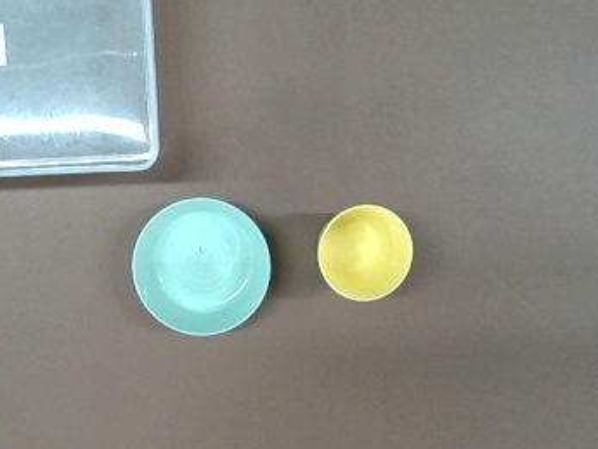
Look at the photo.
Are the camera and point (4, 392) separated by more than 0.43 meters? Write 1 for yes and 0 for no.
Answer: 1
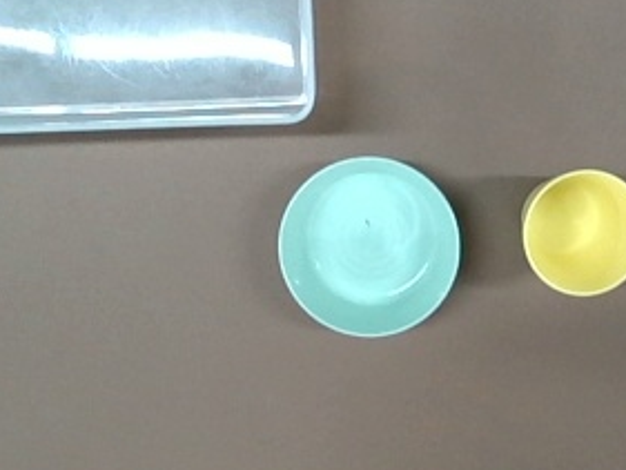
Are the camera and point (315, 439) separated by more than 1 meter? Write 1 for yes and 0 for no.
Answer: 0
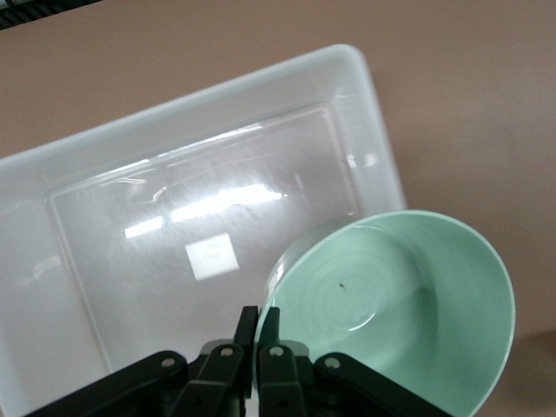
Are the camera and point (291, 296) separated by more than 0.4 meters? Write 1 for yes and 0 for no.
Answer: 0
